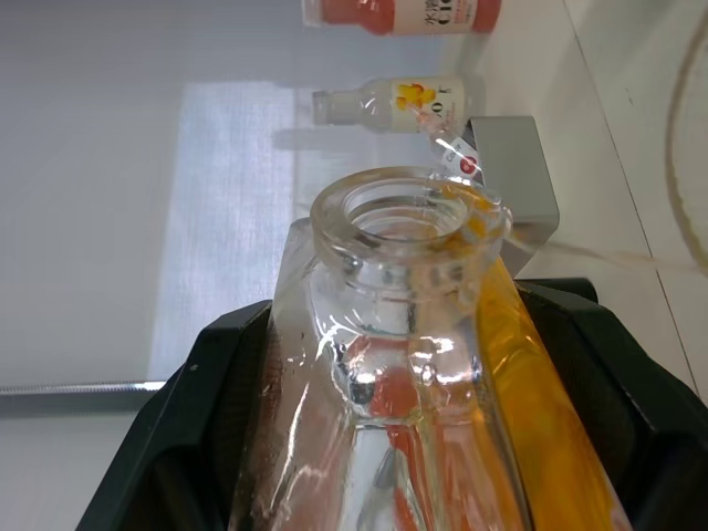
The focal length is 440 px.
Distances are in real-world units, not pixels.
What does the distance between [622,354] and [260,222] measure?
0.672 m

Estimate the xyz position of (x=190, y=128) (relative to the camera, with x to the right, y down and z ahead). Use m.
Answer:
(-0.283, -0.235, 0.748)

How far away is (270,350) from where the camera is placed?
0.081 metres

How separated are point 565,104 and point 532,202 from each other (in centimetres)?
7.3

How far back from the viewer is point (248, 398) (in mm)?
73

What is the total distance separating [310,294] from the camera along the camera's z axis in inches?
3.36

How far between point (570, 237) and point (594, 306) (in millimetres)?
261

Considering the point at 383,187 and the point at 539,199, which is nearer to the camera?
the point at 383,187

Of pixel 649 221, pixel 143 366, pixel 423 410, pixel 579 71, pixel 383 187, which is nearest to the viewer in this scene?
pixel 423 410

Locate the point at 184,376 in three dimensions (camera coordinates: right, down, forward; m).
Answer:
(-0.026, 0.017, 0.066)

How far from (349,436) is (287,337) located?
0.072 feet

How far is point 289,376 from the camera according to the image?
77 millimetres

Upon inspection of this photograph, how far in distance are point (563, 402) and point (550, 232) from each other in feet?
0.943

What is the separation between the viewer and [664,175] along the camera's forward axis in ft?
0.704

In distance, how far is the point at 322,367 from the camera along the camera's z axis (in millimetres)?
76

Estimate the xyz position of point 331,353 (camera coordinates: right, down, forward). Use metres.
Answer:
(-0.004, 0.016, 0.077)

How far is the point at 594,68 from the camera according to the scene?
27.0 cm

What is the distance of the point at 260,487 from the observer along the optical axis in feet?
0.221

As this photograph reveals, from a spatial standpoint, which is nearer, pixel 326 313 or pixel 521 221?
pixel 326 313

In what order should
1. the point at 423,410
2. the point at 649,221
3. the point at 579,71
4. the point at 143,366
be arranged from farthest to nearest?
the point at 143,366 → the point at 579,71 → the point at 649,221 → the point at 423,410

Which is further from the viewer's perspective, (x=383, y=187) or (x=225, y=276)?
(x=225, y=276)

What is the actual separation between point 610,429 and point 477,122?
0.329m

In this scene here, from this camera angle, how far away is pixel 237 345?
7.2 centimetres
